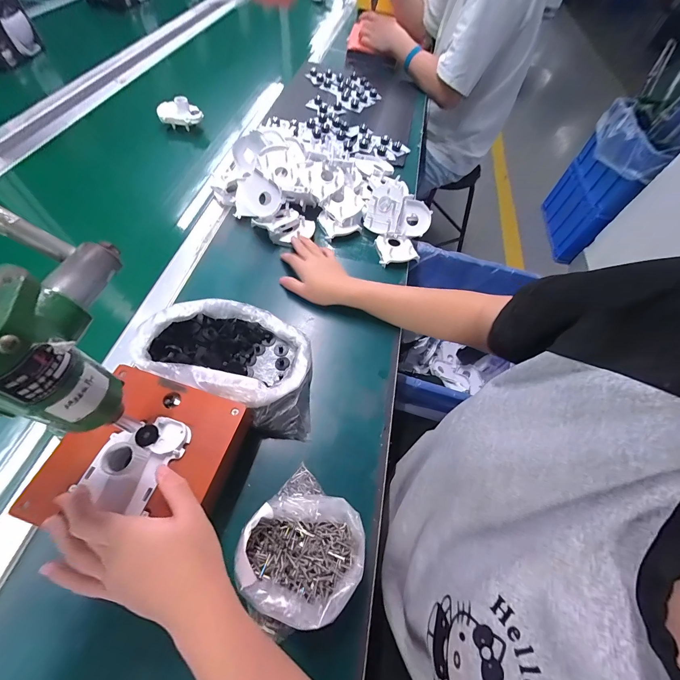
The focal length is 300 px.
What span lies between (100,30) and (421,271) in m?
1.417

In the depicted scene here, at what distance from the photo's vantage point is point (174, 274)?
1.630 feet

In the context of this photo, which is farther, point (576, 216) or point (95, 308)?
point (576, 216)

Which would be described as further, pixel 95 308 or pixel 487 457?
pixel 95 308

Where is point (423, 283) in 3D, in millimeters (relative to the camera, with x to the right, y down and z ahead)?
(229, -155, 832)

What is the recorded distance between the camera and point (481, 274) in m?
0.789

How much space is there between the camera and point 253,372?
16.39 inches

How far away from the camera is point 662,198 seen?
1059mm

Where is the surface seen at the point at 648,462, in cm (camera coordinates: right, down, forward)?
(17.6, 7.0, 17.3)

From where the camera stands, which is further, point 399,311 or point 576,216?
point 576,216

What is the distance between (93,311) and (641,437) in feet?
4.200

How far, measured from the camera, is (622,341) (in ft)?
0.680

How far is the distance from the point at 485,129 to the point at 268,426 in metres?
1.098

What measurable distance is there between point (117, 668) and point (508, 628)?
0.337 metres

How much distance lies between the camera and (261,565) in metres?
0.278

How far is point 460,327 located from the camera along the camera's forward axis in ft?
1.451

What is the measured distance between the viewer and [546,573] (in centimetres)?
19.0

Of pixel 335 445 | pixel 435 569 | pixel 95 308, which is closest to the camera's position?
pixel 435 569

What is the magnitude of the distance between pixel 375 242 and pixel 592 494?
0.467m

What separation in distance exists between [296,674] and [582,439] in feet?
0.903

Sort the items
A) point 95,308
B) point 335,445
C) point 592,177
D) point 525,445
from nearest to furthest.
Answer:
point 525,445
point 335,445
point 95,308
point 592,177

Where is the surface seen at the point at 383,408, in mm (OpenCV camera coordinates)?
(58, 91, 404)

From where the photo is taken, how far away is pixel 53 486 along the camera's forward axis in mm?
271
